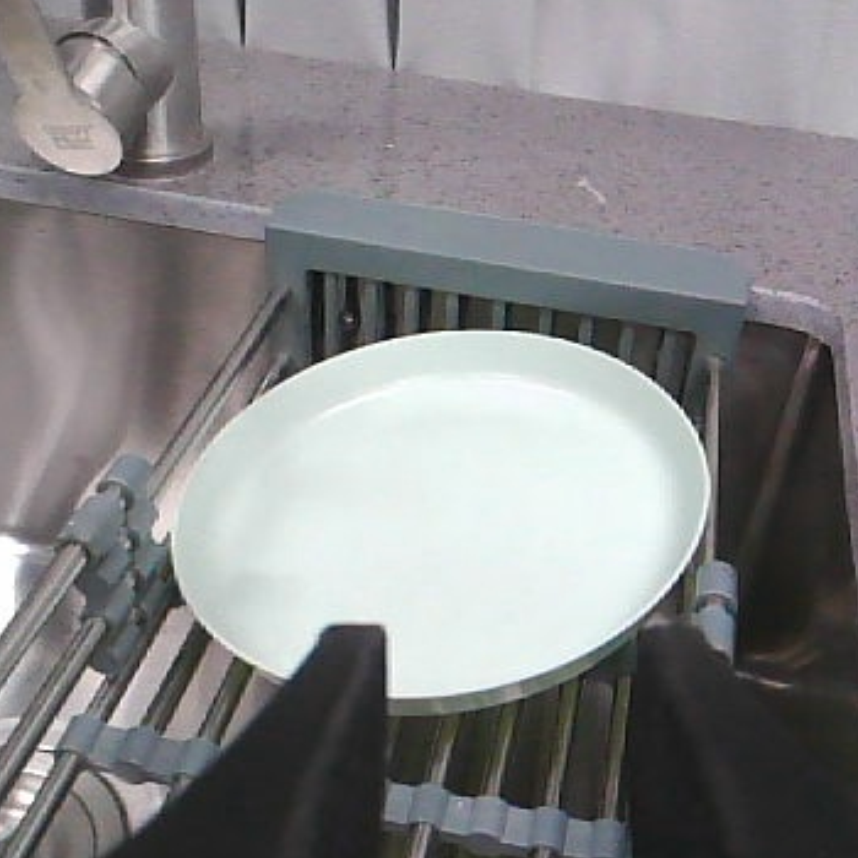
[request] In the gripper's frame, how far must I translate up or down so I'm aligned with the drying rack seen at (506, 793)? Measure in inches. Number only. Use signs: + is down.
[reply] 7
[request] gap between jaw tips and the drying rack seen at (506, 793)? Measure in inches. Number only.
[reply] 11
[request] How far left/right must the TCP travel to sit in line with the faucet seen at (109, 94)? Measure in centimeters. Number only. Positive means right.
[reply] -15
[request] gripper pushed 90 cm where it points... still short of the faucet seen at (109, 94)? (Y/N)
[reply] N.
